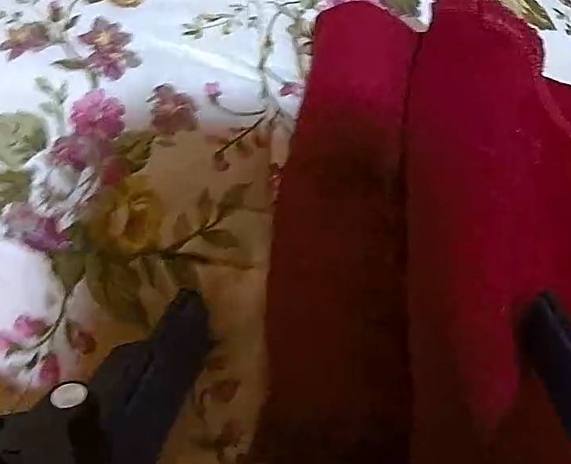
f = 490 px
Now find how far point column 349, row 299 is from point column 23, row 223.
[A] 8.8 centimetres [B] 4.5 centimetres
A
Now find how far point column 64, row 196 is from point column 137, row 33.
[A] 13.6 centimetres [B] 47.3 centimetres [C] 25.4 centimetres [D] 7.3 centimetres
D
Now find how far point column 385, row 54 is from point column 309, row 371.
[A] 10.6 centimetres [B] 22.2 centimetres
A
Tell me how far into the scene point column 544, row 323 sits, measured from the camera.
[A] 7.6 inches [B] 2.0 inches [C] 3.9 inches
C
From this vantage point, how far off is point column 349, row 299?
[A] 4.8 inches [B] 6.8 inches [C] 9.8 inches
A
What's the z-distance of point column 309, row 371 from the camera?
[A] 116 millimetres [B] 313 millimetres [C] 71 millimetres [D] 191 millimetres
A
